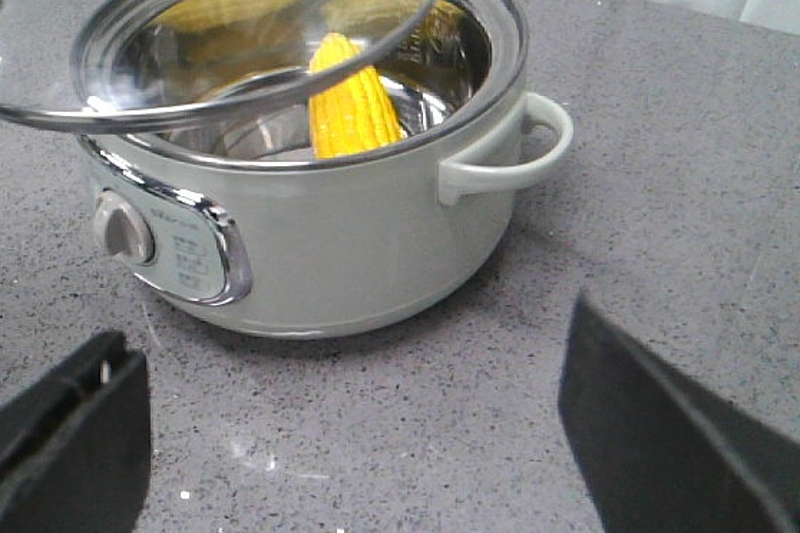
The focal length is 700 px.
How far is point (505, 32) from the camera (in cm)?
36.3
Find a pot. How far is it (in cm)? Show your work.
Pixel: (263, 238)
Edges: (140, 277), (526, 90)
Apparent size = √((526 - 140)² + (277 - 90)²) = 429 px
Physical size ≈ 20.7 cm
Distance = focal length · physical size / apparent size = 700 · 20.7 / 429 = 33.8 cm
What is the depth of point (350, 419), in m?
0.350
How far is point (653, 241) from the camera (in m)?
0.432
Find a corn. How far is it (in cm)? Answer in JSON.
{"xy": [351, 116], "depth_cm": 38.4}
